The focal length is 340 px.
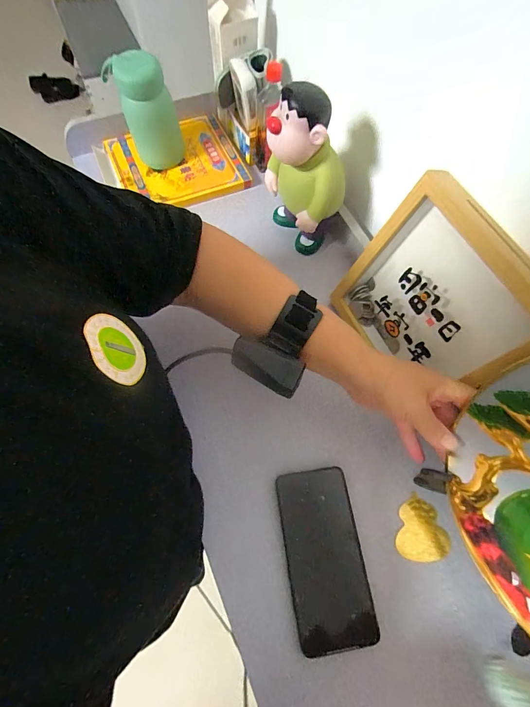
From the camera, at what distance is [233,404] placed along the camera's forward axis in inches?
16.35

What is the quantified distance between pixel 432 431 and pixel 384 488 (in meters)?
0.123

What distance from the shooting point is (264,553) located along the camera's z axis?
0.358 meters

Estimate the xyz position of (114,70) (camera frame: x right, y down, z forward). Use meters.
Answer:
(-0.203, -0.383, 0.457)

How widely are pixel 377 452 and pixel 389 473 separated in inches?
1.05

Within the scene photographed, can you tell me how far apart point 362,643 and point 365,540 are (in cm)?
8.7

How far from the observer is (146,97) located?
469 mm

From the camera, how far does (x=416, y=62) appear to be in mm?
569

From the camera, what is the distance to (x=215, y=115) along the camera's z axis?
59.6 centimetres

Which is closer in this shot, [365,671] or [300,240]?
[365,671]

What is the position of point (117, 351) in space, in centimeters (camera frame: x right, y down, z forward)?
(-11.0, -0.1, 25.3)

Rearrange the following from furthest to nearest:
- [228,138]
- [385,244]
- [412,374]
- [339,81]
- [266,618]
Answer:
1. [339,81]
2. [228,138]
3. [385,244]
4. [266,618]
5. [412,374]

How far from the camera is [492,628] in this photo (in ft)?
1.113

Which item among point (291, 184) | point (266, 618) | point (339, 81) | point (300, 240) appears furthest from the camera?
point (339, 81)

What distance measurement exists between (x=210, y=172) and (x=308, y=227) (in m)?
0.229

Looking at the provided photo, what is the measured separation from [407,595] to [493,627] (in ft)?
0.295

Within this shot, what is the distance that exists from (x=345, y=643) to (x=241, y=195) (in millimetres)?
598

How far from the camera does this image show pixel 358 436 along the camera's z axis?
409 mm

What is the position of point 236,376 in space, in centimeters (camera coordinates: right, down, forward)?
(-3.5, 2.9, 42.1)

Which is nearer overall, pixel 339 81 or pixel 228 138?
pixel 228 138

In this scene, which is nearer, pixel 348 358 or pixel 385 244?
pixel 348 358

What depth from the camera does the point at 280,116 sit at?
351mm

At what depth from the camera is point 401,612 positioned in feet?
1.109
